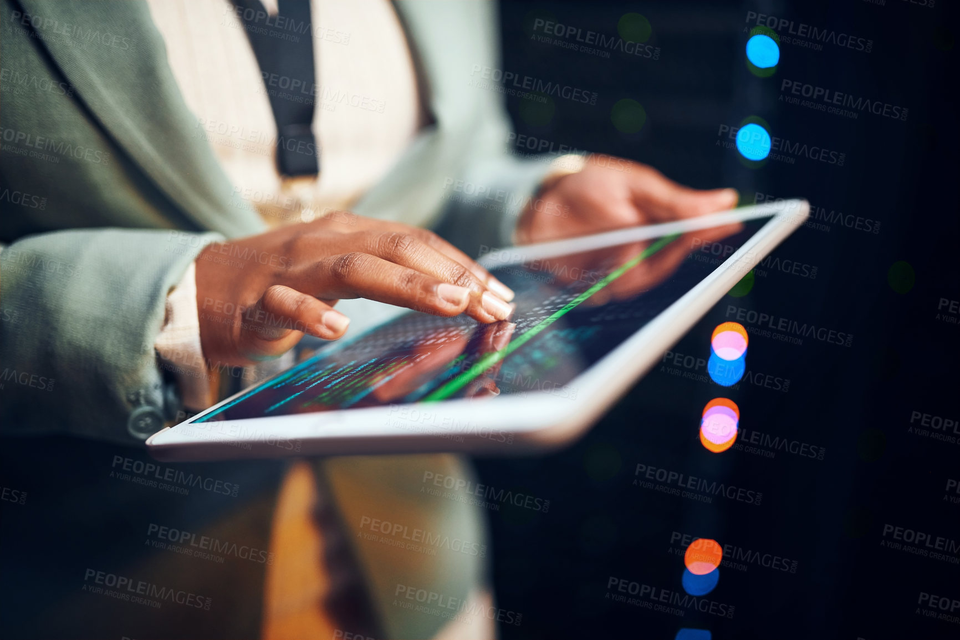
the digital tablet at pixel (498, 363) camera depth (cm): 21.0
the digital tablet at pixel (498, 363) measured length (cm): 24.6
